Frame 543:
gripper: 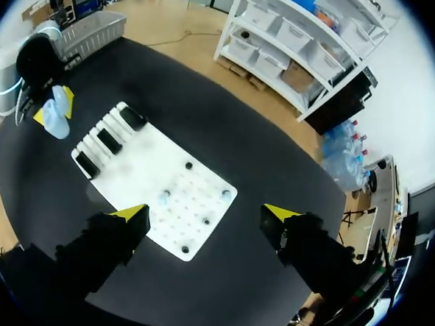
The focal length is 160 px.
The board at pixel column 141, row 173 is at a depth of 0.239m.
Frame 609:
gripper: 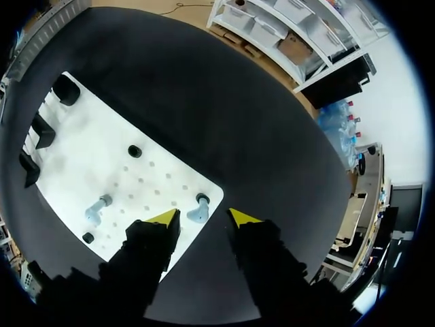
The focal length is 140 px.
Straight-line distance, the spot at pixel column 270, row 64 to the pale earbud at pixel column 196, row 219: 1.582m.
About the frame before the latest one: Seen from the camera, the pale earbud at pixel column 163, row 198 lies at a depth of 0.239m.
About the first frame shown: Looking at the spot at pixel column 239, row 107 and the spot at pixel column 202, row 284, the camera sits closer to the spot at pixel column 202, row 284.
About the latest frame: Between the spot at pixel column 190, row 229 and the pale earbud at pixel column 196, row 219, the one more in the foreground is the pale earbud at pixel column 196, row 219.
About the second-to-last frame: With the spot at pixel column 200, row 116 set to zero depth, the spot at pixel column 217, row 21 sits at 1.483m.
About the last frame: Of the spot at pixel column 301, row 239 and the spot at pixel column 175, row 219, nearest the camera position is the spot at pixel column 175, row 219.
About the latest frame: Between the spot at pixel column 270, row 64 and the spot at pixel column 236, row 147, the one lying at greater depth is the spot at pixel column 270, row 64.
